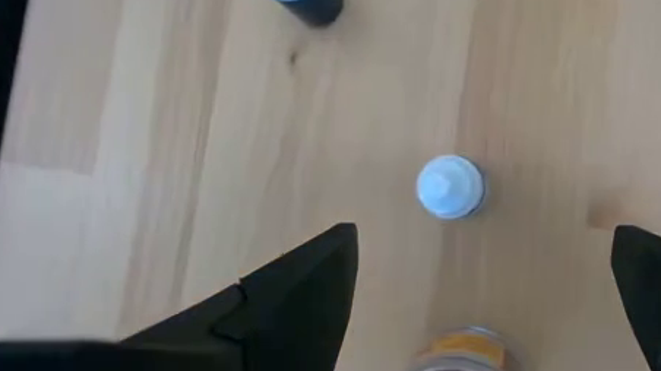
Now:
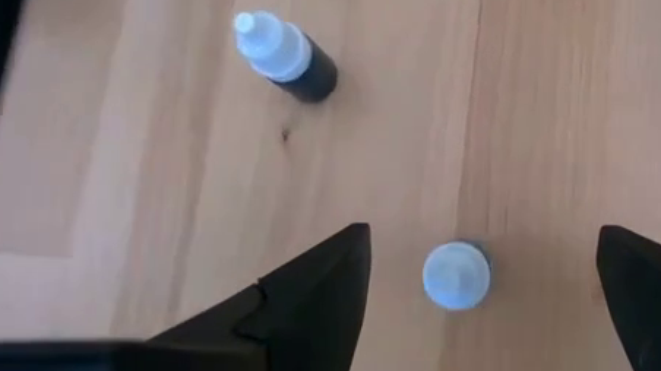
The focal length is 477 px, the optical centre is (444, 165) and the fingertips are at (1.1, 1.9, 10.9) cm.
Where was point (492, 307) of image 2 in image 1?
[487, 220]
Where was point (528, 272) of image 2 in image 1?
[523, 192]
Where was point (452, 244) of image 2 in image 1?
[448, 157]
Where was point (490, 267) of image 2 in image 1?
[484, 181]
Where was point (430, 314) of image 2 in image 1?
[426, 224]
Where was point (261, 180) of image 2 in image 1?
[269, 102]
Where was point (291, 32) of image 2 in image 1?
out of view
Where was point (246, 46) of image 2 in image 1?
out of view
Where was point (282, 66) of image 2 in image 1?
out of view
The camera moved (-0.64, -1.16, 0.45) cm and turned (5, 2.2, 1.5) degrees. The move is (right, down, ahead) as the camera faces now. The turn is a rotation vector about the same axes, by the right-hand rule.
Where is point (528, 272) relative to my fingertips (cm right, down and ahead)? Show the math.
Same point in image 1: (523, 192)
Lens distortion: small
Corrected for the turn = (523, 192) rotated by (-5, -2.2, -1.5) degrees = (506, 232)
Parallax in y = 232 − 272 = -40 px
Pixels from centre = 232 − 165 = 67 px
Depth = (focal length × move down − pixels from centre × move ahead) / parallax = (477 × (-1.16) − 67 × 0.45) / (-40) = (-553.32 − 30.15) / (-40) = -583.47 / (-40) = 14.6 cm
Right of the camera = (x − centre x) × depth / focal length = (528 − 444) × 14.6 / 477 = 2.6 cm
Down from the camera = (y − centre y) × depth / focal length = (272 − 165) × 14.6 / 477 = 3.3 cm
From the fingertips = (right, down, depth) − fingertips = (2.6, 3.3, 14.6) − (1.1, 1.9, 10.9) = (1.5, 1.4, 3.7) cm
Between the fingers? no
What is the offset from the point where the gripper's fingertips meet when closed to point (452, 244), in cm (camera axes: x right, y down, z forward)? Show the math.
Same point in image 1: (448, 157)
Lens distortion: small
Corrected for the turn = (448, 157) rotated by (-5, -2.2, -1.5) degrees = (430, 199)
Parallax in y = 199 − 244 = -45 px
Pixels from centre = 199 − 165 = 34 px
Depth = (focal length × move down − pixels from centre × move ahead) / parallax = (477 × (-1.16) − 34 × 0.45) / (-45) = (-553.32 − 15.3) / (-45) = -568.62 / (-45) = 12.6 cm
Right of the camera = (x − centre x) × depth / focal length = (452 − 444) × 12.6 / 477 = 0.2 cm
Down from the camera = (y − centre y) × depth / focal length = (244 − 165) × 12.6 / 477 = 2.1 cm
From the fingertips = (right, down, depth) − fingertips = (0.2, 2.1, 12.6) − (1.1, 1.9, 10.9) = (-0.9, 0.2, 1.7) cm
Between the fingers? maybe
